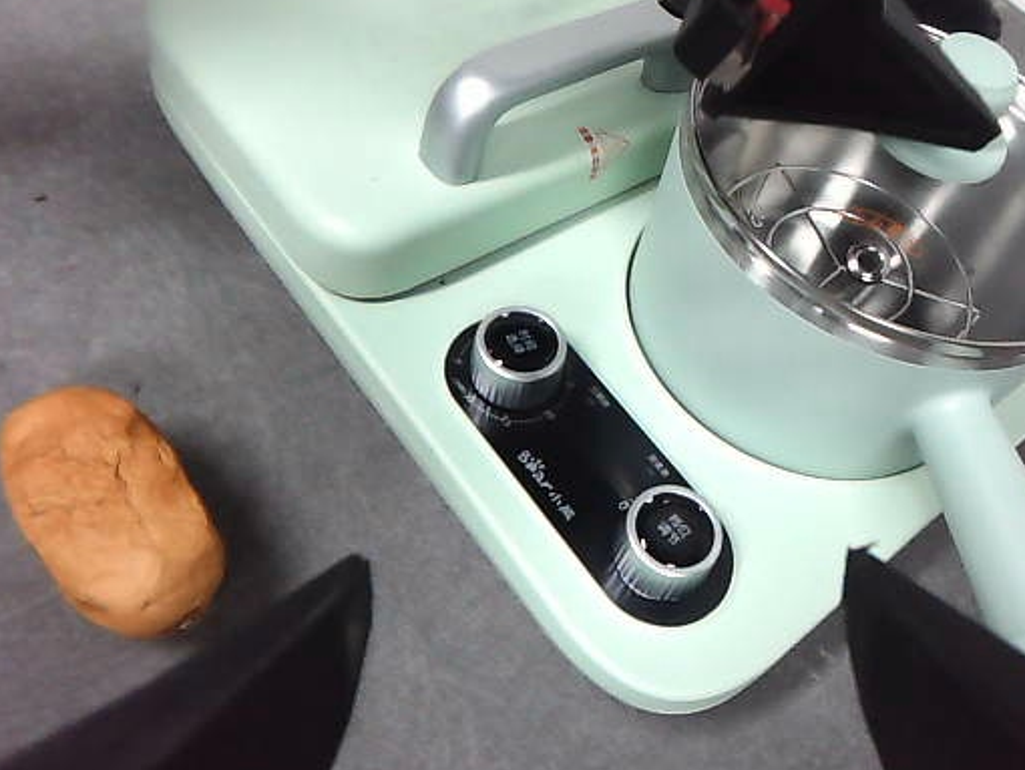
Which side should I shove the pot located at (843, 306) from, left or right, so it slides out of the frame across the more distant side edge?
Right.
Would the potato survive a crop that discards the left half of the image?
No.
